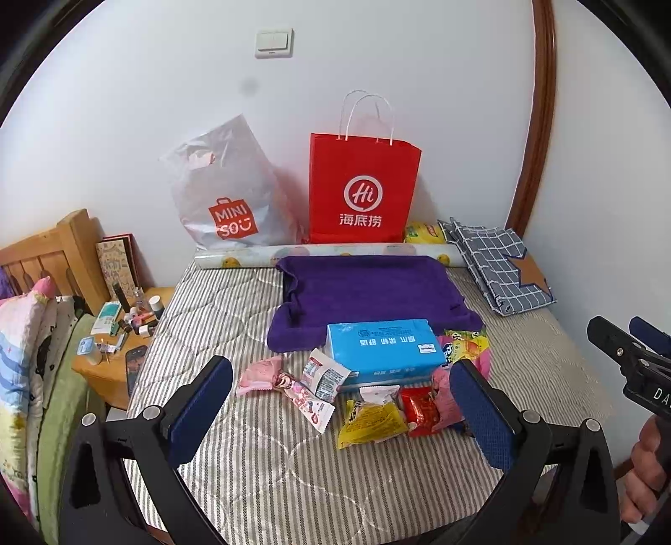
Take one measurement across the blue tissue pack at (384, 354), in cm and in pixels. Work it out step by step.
True span ≈ 8.9 cm
Edge pixels: (381, 321), (388, 384)
Apparent span = √((388 - 381)² + (384 - 321)²) = 63 px
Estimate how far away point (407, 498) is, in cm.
21.6
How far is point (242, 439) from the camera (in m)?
0.261
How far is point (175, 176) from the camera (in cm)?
40.2
